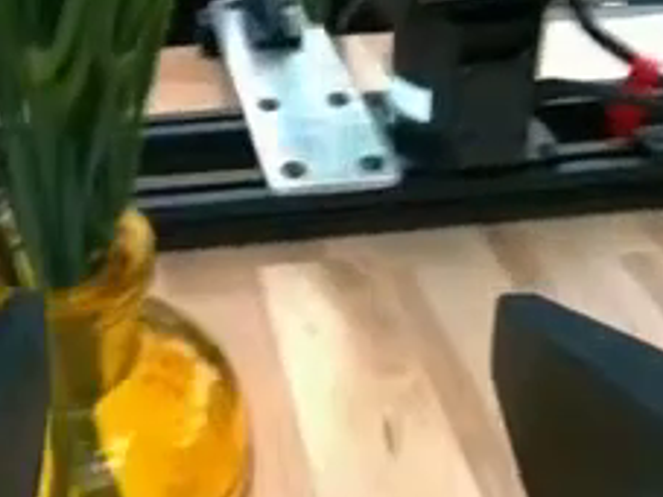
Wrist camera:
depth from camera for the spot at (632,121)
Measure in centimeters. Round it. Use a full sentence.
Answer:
Seen from the camera, the spot at (632,121) lies at a depth of 40 cm.
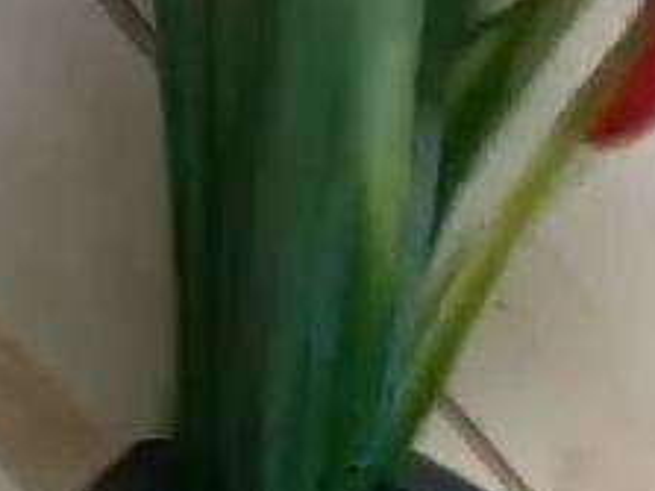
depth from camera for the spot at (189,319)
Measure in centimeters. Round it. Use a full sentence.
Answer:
Seen from the camera, the spot at (189,319) lies at a depth of 11 cm.
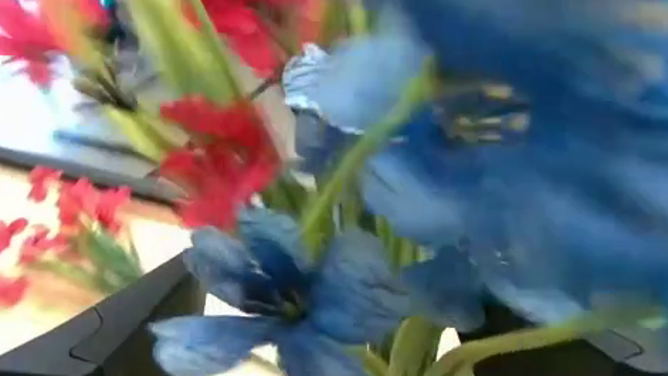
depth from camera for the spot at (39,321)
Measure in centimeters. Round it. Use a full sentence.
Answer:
Seen from the camera, the spot at (39,321) lies at a depth of 35 cm.
